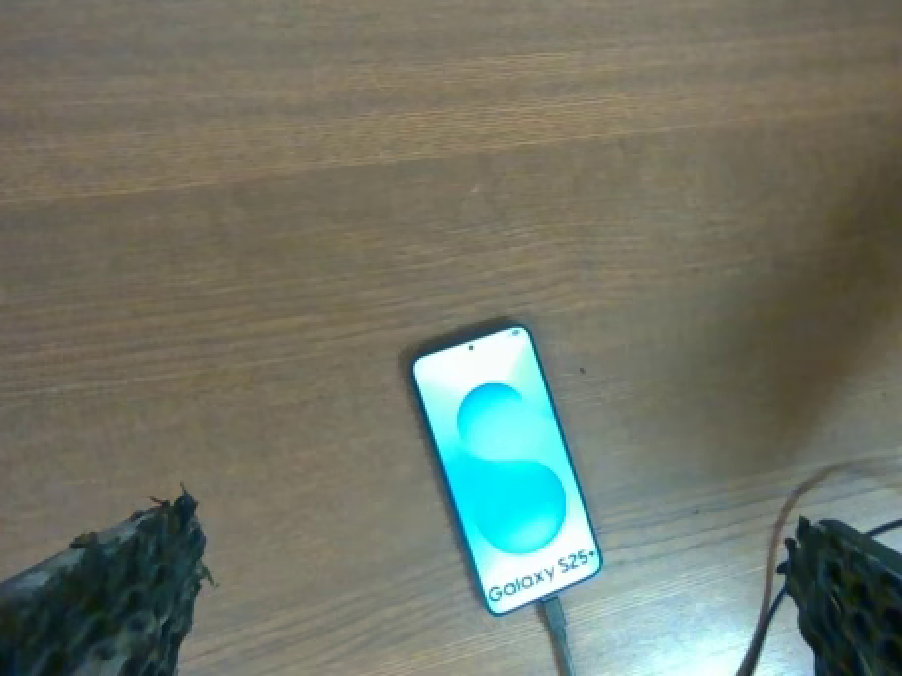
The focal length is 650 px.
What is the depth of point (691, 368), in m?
0.422
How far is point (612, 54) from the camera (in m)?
0.429
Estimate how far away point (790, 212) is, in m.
0.452
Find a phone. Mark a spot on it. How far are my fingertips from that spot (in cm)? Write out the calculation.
Where the fingertips would meet: at (501, 548), depth ≈ 9.5 cm
Phone: at (487, 402), depth ≈ 37.5 cm
Ahead = object depth - fingertip depth = 37.5 - 9.5 = 28.0 cm
Right of the fingertips ≈ -1.1 cm
Down from the fingertips ≈ 1.3 cm
Straight-line distance = sqrt(ahead^2 + right^2 + down^2) = sqrt(28.0^2 + (-1.1)^2 + 1.3^2) = 28.1 cm
